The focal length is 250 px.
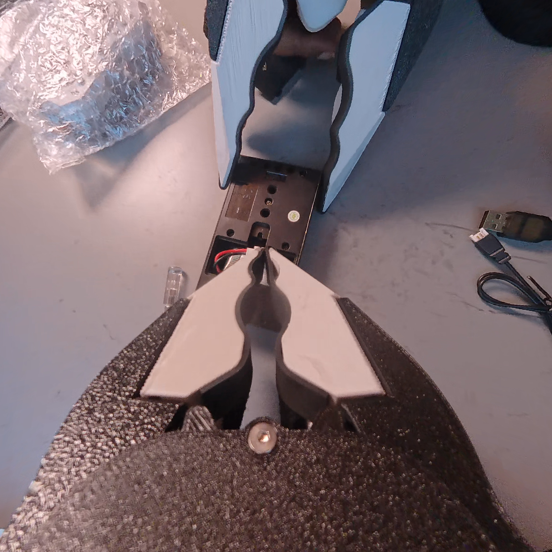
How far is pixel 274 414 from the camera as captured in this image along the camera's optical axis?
0.515 ft

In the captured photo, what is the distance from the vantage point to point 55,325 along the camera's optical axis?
0.570ft

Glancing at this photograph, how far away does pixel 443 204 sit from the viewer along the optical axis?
0.583ft

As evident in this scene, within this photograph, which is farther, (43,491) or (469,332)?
(469,332)

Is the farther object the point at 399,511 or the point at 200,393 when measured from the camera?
the point at 200,393

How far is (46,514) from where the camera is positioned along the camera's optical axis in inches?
1.70

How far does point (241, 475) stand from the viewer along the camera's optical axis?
4.6cm

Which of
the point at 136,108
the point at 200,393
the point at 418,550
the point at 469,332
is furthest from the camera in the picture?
the point at 136,108

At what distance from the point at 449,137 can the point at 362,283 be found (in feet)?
0.414

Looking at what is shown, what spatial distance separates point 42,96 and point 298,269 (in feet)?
0.669

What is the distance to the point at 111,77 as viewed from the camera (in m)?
0.174

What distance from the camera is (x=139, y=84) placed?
0.608ft

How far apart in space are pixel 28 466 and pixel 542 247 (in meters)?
0.361

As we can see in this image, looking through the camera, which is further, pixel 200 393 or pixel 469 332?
pixel 469 332

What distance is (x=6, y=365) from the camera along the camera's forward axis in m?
0.170

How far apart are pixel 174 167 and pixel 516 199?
0.244 meters

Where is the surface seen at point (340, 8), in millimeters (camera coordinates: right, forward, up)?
(34, 134, 140)

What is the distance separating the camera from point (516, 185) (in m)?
0.178

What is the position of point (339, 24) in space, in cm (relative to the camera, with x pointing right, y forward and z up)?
(4.2, 16.8, 16.5)

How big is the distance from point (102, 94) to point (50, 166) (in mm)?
61

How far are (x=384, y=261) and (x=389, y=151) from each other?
8.3cm

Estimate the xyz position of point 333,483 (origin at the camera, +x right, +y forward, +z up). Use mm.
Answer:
(10, 46, -38)

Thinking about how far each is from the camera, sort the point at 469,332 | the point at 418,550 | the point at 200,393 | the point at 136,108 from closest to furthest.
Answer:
1. the point at 418,550
2. the point at 200,393
3. the point at 469,332
4. the point at 136,108
